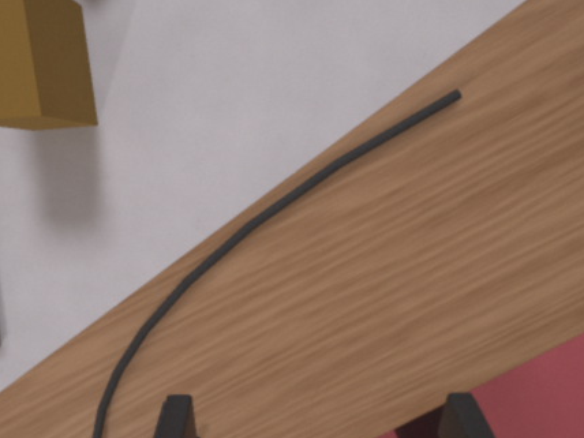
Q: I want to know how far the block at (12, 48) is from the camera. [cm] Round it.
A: 18cm
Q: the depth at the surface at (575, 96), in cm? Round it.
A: 24cm
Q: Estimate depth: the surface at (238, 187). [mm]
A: 243mm
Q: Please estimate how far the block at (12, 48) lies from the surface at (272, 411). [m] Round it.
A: 0.24m
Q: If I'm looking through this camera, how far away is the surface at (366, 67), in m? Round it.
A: 0.23m
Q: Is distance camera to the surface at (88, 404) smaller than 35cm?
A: Yes
